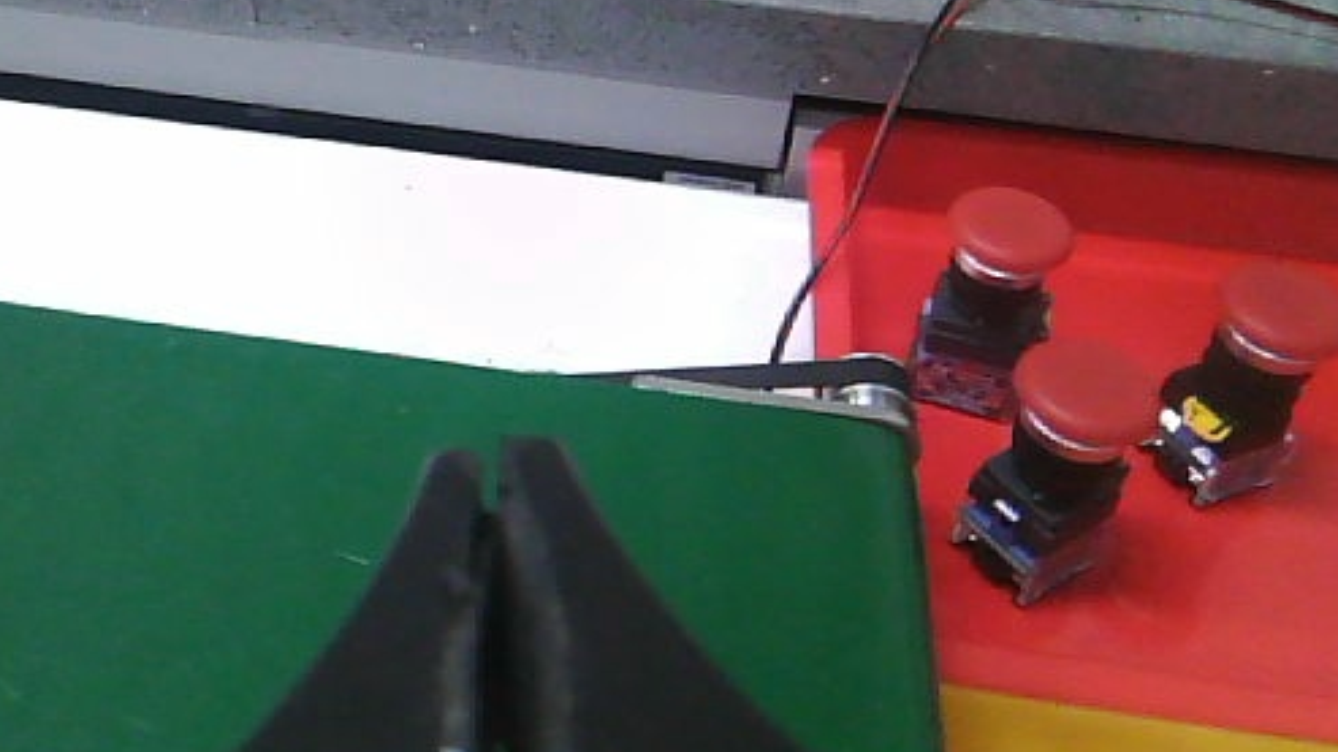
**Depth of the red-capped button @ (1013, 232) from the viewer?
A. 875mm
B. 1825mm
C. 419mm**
C

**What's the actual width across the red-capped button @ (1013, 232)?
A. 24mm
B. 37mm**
B

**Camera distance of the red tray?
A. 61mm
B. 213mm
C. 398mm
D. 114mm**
C

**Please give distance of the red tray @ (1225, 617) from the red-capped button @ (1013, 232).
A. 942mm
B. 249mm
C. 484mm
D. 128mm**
D

